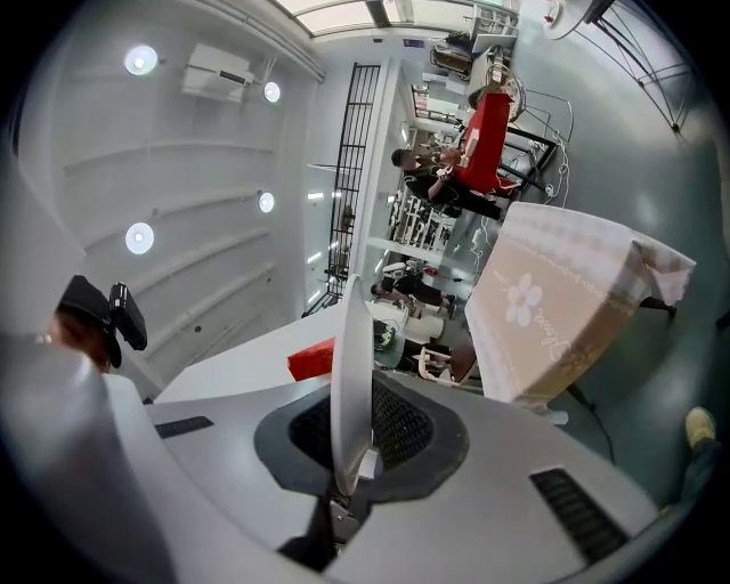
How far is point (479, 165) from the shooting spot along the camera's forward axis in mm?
1011

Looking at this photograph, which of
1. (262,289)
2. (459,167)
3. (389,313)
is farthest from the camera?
(262,289)

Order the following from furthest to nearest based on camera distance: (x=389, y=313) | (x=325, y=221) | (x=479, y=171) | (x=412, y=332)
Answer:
(x=325, y=221), (x=389, y=313), (x=412, y=332), (x=479, y=171)

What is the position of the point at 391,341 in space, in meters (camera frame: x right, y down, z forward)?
(0.312, 0.694, 2.099)

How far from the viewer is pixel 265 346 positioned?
8.224 ft

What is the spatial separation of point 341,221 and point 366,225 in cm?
100.6

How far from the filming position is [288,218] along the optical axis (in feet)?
17.902

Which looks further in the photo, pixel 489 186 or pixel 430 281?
pixel 430 281

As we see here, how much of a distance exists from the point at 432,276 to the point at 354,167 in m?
3.903

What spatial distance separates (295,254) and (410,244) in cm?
418.6

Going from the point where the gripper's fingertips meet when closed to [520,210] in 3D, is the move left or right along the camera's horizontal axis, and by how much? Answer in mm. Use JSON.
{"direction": "right", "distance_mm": 627}

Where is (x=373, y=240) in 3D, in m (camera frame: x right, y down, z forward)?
(0.191, -1.376, 4.971)

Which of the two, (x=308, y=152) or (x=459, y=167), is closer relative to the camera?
(x=459, y=167)

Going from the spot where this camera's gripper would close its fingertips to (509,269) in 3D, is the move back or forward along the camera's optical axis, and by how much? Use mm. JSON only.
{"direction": "forward", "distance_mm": 456}

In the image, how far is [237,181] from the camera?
12.157 ft

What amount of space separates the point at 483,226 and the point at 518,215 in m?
2.252

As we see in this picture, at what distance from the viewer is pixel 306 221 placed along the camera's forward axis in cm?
583.7

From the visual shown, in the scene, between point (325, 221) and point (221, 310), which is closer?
point (221, 310)

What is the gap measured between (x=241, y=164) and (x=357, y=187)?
3.426 meters

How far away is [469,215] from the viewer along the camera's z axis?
312.2 centimetres

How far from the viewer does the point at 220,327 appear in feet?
15.071

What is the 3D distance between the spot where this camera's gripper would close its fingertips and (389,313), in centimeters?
371.1

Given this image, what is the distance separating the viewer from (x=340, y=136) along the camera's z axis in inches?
154.90

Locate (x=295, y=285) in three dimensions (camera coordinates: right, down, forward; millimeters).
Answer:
(-2990, -40, 6928)

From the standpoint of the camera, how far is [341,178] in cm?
465.0

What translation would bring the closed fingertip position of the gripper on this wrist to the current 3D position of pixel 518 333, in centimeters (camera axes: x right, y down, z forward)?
(47.8, 9.4, 31.8)

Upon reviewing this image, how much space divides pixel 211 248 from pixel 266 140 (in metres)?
3.497
